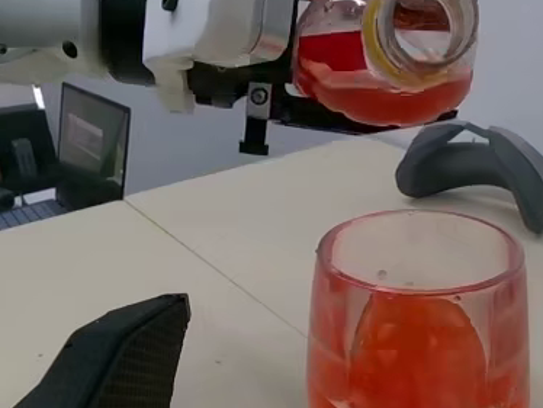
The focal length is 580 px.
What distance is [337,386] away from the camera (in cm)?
17.1

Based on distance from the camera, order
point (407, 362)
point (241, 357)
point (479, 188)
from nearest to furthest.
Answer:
point (407, 362) < point (241, 357) < point (479, 188)

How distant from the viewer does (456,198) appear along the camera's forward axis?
0.636 m

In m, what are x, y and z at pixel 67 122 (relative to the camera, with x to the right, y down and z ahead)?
(-0.338, -0.133, 1.009)

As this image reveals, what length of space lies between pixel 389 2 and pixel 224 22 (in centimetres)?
4.7

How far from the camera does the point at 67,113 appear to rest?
100.5 centimetres

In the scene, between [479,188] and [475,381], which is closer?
[475,381]

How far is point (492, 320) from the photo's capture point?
160mm

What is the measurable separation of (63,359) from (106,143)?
0.932 metres

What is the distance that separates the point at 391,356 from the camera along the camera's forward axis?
15.9 centimetres

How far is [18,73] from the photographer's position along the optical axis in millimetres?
232

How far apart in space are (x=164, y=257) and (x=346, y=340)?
0.411m

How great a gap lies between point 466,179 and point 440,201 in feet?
0.145

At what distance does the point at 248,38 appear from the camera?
0.174 m

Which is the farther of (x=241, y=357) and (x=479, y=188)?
(x=479, y=188)

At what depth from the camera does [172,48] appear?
185mm

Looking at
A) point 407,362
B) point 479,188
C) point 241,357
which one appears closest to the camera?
point 407,362

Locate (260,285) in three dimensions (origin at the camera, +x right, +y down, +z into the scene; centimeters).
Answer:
(-0.9, 7.1, 49.9)

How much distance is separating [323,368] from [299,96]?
103mm

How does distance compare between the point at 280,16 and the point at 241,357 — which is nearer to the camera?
the point at 280,16

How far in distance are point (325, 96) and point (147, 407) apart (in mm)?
135

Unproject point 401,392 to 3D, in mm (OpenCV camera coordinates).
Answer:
(37, 54, 159)

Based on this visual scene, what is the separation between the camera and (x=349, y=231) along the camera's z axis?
188mm
